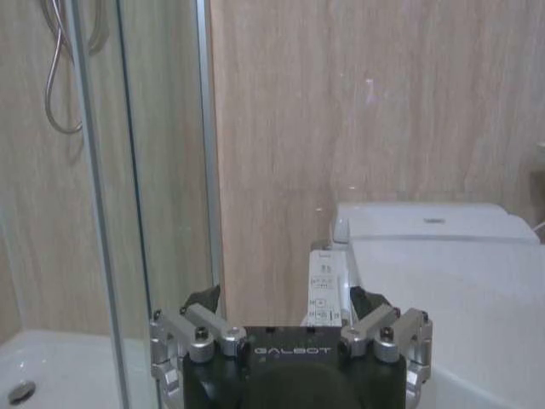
depth of the point at (257, 148): 90 cm.
the lid located at (451, 281)-to-point at (221, 278) depth gap: 46 cm.
nearer item, the point at (533, 277) vs the point at (52, 388): The point at (533, 277).
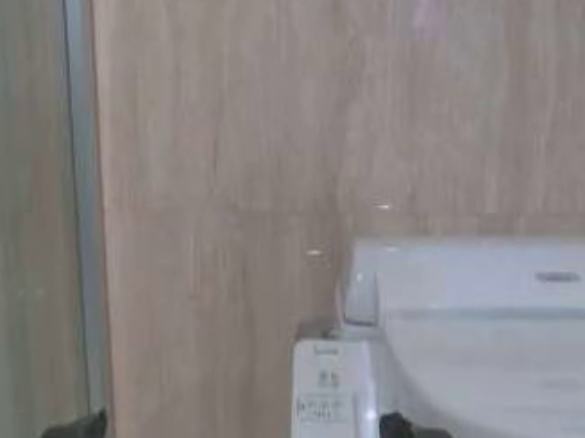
depth of the point at (542, 131): 87 cm.
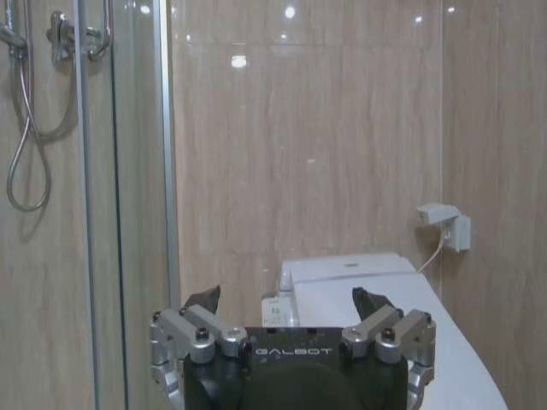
depth of the point at (303, 78): 110 cm.
